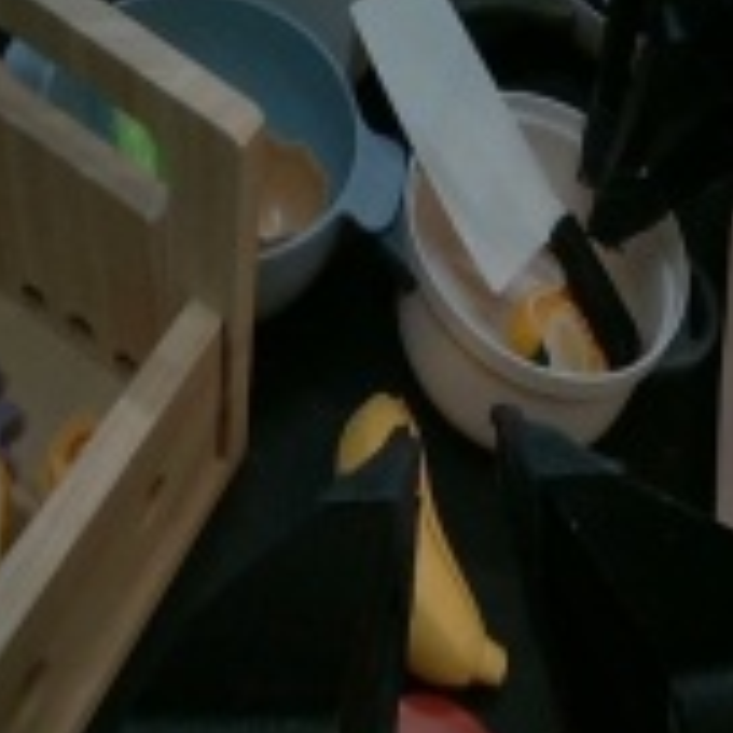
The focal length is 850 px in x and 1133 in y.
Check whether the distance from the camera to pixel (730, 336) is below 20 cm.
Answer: No
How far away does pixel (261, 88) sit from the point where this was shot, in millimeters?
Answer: It's about 369 mm away.
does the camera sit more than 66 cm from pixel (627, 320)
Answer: No
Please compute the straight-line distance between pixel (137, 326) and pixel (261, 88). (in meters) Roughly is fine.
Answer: ~0.12 m
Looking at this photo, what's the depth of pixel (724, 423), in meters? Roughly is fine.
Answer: 0.34 m or so.
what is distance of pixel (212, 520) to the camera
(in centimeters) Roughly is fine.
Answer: It's about 30 cm away.
